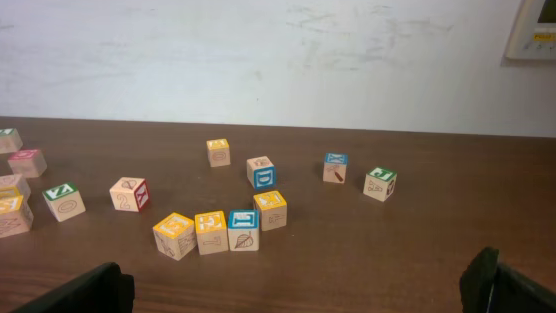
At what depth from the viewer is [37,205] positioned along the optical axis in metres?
0.41

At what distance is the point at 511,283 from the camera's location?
7.4cm

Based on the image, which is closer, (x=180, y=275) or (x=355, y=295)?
(x=355, y=295)

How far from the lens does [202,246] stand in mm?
332

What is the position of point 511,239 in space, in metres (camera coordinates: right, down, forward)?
(0.264, 0.094, 0.357)

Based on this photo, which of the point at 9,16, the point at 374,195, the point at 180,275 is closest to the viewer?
the point at 180,275

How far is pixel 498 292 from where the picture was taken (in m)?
0.08

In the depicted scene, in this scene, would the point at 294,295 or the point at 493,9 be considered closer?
the point at 294,295

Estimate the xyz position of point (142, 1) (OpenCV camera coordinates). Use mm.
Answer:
(-228, -261, 553)

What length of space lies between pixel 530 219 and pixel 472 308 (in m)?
0.40

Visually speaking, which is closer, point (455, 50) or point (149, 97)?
point (455, 50)

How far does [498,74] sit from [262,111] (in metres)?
0.43

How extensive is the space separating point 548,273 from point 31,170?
25.48 inches

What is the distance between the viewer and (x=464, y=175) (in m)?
0.48

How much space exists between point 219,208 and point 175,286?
0.12 m

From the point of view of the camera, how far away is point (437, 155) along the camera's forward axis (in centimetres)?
53.7

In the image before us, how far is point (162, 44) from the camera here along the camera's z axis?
1.915ft

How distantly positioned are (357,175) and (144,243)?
0.984ft

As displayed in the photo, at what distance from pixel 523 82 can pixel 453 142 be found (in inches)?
6.29

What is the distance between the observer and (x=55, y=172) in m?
0.48

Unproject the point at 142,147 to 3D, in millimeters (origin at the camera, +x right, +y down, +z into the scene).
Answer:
(-231, -15, 557)

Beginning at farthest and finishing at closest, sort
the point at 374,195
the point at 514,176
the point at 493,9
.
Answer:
the point at 493,9
the point at 514,176
the point at 374,195

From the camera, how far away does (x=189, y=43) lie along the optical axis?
1.901ft
